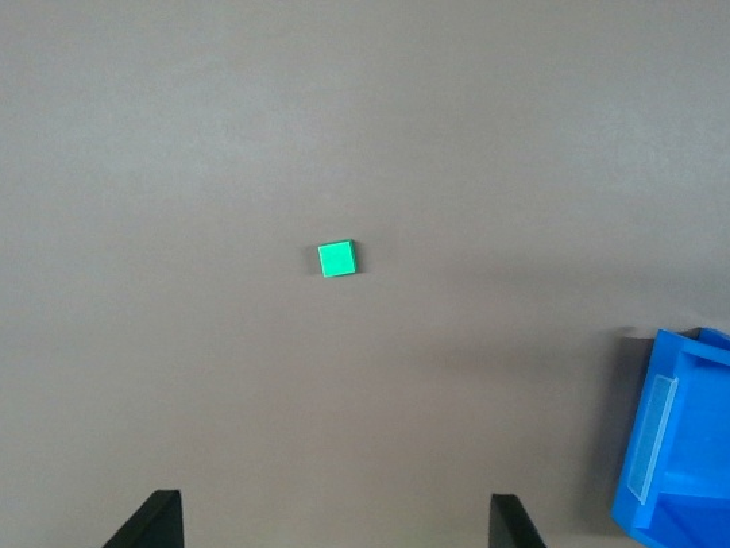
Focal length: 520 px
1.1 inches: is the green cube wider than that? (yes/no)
yes
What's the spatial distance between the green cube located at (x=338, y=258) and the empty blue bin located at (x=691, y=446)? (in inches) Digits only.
19.7
